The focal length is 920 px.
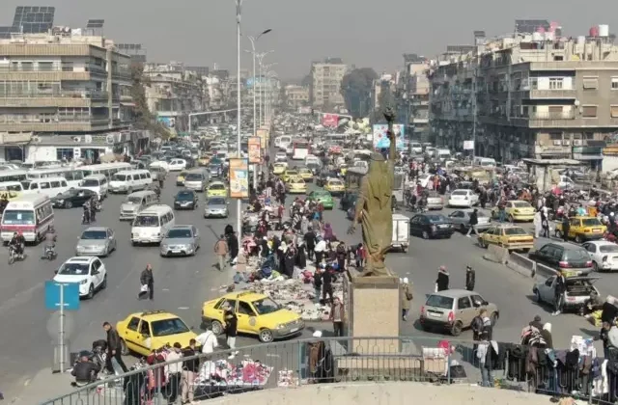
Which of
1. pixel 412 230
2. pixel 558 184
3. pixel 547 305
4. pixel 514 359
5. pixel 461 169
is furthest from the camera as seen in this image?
pixel 461 169

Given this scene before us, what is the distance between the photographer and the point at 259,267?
29859 millimetres

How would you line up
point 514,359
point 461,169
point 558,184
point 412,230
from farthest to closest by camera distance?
point 461,169 → point 558,184 → point 412,230 → point 514,359

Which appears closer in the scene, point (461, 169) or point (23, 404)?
point (23, 404)

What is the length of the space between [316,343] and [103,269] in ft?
45.9

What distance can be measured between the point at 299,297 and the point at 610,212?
21.3 m

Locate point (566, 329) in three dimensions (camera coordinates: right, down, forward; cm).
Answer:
(621, 307, 2233)

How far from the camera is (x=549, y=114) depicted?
76.2 metres

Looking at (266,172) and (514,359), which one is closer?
(514,359)

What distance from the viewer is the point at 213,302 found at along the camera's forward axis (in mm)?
22312

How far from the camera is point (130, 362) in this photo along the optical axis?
63.7 ft

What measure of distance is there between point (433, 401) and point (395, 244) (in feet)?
67.0

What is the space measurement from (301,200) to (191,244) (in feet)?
50.5

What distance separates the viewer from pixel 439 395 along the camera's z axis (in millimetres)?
14609

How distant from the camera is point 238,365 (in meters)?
15.0

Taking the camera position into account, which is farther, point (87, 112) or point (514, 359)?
point (87, 112)

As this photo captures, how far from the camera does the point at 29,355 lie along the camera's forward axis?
19750 millimetres

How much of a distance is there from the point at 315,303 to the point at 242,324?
3938mm

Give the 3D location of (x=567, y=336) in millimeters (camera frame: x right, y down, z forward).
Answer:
(6006, 3110, 21500)

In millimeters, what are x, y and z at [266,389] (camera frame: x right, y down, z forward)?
(-679, 2951, 14602)

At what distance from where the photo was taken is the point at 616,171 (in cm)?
6119

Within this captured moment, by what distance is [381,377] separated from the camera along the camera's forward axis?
14836 millimetres

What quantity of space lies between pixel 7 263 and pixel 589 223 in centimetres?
2233
